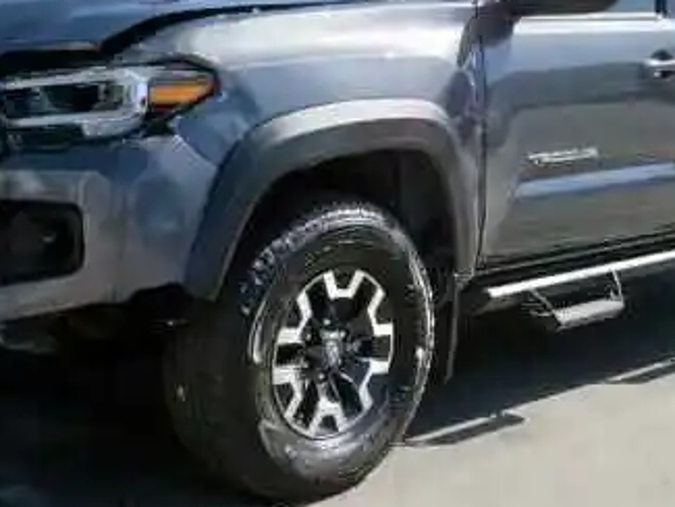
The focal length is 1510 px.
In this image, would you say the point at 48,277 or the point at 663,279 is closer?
the point at 48,277

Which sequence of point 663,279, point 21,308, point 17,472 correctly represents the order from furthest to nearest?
1. point 663,279
2. point 17,472
3. point 21,308

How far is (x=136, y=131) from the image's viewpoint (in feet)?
13.1

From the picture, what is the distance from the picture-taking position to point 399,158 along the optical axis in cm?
474

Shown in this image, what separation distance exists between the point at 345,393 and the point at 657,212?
67.6 inches

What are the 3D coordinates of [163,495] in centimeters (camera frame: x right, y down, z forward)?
(-53, 74, 466)

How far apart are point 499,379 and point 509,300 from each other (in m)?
0.92

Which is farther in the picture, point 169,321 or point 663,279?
point 663,279

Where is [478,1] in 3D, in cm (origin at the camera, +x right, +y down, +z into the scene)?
(47, -83, 495)

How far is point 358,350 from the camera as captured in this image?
4704 mm

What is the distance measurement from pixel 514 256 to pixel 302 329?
1.02 meters

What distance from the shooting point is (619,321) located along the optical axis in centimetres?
720

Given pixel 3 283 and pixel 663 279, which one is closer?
pixel 3 283

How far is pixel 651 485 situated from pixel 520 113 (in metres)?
1.29

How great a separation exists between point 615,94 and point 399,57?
3.80 feet

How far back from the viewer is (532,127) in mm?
5071

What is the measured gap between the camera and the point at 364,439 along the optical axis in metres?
4.71

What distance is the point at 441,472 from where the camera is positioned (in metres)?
4.97

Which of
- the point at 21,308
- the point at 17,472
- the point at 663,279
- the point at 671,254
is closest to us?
the point at 21,308

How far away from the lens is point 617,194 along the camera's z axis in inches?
217

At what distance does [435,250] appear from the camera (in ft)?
16.2

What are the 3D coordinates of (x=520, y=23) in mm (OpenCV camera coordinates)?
(620, -778, 5078)

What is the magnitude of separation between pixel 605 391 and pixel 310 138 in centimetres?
221
